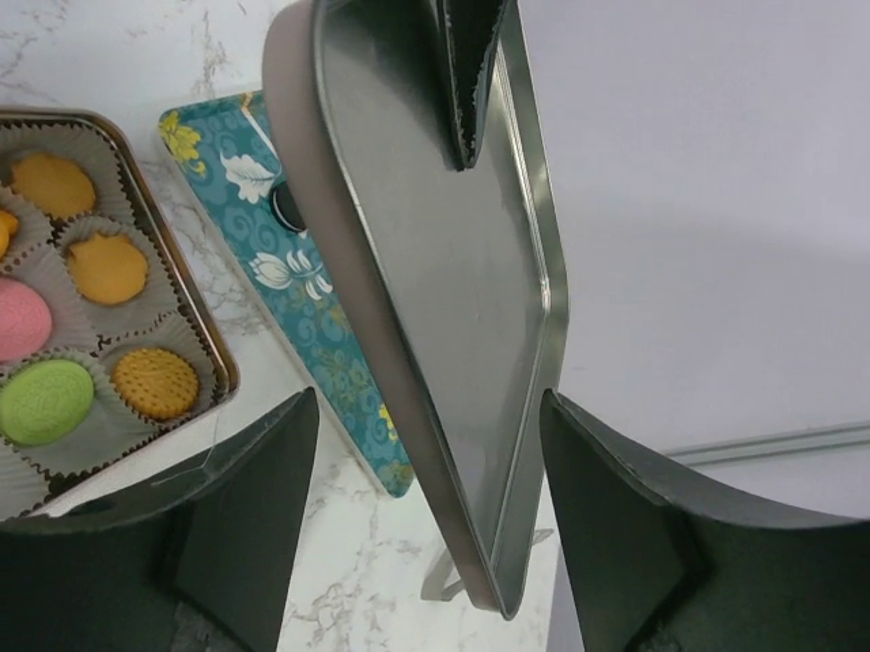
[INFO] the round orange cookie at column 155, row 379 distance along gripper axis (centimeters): 10.0
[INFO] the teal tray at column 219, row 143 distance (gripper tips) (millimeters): 377
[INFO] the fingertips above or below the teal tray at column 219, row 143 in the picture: below
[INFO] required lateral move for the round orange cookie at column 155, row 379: left
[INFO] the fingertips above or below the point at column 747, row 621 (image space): above
